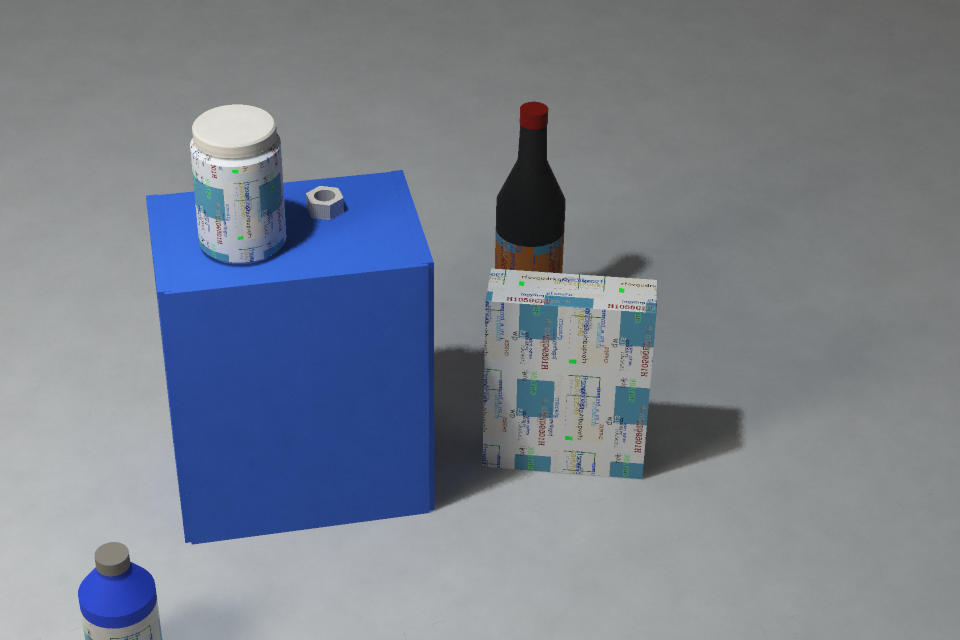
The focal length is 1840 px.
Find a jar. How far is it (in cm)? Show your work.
Pixel: (238, 184)
Endpoints: (232, 105), (243, 263)
Apparent span = sqrt((243 - 232)^2 + (263 - 105)^2) = 158 px
Real span: about 14.4 cm
Distance from the camera = focal length * real span / apparent span = 1840 * 14.4 / 158 = 167.7 cm
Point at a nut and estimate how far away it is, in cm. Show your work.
Pixel: (325, 203)
Endpoints: (306, 203), (343, 203)
Apparent span = 343 - 306 = 37 px
Real span: about 3.5 cm
Distance from the camera = focal length * real span / apparent span = 1840 * 3.5 / 37 = 174.1 cm
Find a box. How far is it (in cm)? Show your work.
Pixel: (567, 372)
Endpoints: (484, 366), (650, 379)
Apparent span = sqrt((650 - 484)^2 + (379 - 366)^2) = 167 px
Real span: about 16.8 cm
Distance from the camera = focal length * real span / apparent span = 1840 * 16.8 / 167 = 185.1 cm
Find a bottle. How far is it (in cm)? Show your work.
Pixel: (118, 598)
Endpoints: (78, 598), (155, 588)
Apparent span = sqrt((155 - 78)^2 + (598 - 588)^2) = 78 px
Real span: about 6.8 cm
Distance from the camera = focal length * real span / apparent span = 1840 * 6.8 / 78 = 160.4 cm
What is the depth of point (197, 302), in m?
1.67
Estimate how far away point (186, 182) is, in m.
2.39
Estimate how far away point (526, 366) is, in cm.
185.7
